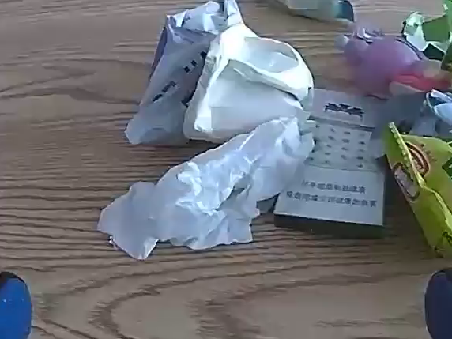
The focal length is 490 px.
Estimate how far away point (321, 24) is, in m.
0.38
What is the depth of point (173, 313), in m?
0.21
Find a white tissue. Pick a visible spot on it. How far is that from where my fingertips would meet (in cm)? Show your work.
Where the fingertips would meet: at (221, 264), depth: about 13.1 cm
White tissue: at (201, 205), depth: about 21.7 cm
Ahead = object depth - fingertip depth = 21.7 - 13.1 = 8.6 cm
Right of the fingertips: about -0.9 cm
Down from the fingertips: about -0.4 cm
Straight-line distance = sqrt(ahead^2 + right^2 + down^2) = sqrt(8.6^2 + (-0.9)^2 + (-0.4)^2) = 8.7 cm
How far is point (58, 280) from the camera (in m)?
0.23
